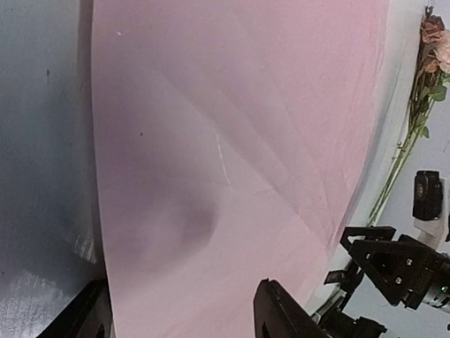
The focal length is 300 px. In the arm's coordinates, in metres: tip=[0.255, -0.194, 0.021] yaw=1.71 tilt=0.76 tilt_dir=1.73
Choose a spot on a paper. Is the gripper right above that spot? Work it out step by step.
Paper: pixel (247, 111)
Going straight down, the gripper lands at: (151, 262)
Error right in the picture ≈ 0.049 m
Error up in the picture ≈ 0.049 m
Picture right, in the arm's axes = (cos(yaw), sin(yaw)) = (cos(1.71), sin(1.71)) = (-0.139, 0.990)
Picture up, in the arm's axes = (-sin(yaw), cos(yaw)) = (-0.990, -0.139)
Move = error right × picture right + error up × picture up = 0.049 × (-0.139, 0.990) + 0.049 × (-0.990, -0.139) = (-0.055, 0.042) m
Target = tip + move = (0.255, -0.194) + (-0.055, 0.042) = (0.200, -0.152) m
Distance to move = √((-0.055)² + 0.042²) = 0.069 m
Lined up (within 0.02 m)? 0.069 ≥ 0.02, so no
